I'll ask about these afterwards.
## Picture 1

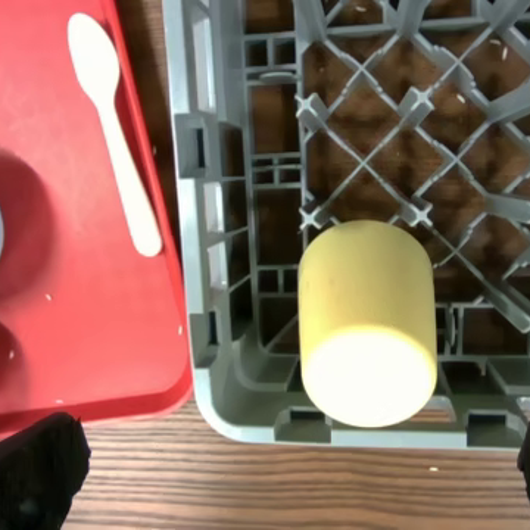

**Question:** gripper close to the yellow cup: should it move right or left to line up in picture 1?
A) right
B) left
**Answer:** A) right

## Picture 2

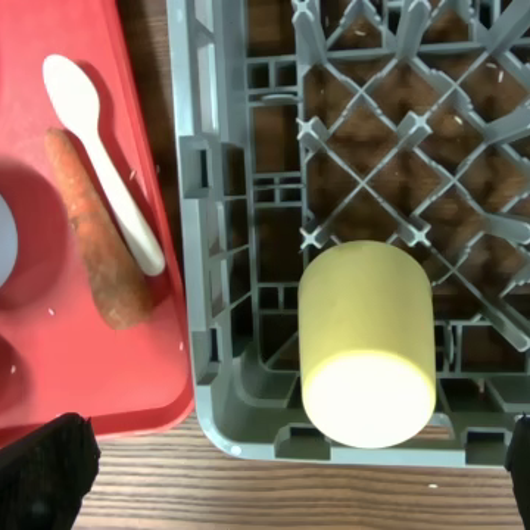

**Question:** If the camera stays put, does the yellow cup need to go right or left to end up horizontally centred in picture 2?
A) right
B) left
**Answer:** B) left

